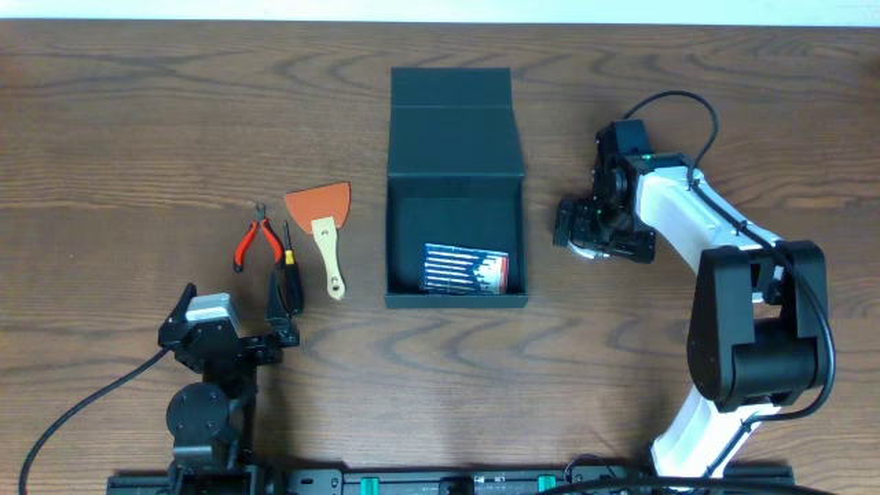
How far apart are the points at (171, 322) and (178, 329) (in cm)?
1.1
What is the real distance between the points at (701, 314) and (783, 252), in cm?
8.3
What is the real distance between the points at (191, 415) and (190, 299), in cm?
19.4
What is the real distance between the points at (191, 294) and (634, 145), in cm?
55.8
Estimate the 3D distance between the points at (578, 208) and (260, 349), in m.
0.46
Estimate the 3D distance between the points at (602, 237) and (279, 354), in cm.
44.0
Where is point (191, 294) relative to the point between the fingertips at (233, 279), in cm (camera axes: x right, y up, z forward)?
-4.5, -1.7, -1.2
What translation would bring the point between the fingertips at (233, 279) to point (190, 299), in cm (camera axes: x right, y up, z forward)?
-4.4, -2.2, -1.7
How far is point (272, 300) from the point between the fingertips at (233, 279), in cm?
7.4
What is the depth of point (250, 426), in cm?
66.3
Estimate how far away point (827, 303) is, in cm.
49.4
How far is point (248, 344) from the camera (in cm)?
67.9
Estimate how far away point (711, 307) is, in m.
0.50
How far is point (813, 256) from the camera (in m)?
0.49
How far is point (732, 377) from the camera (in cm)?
49.3
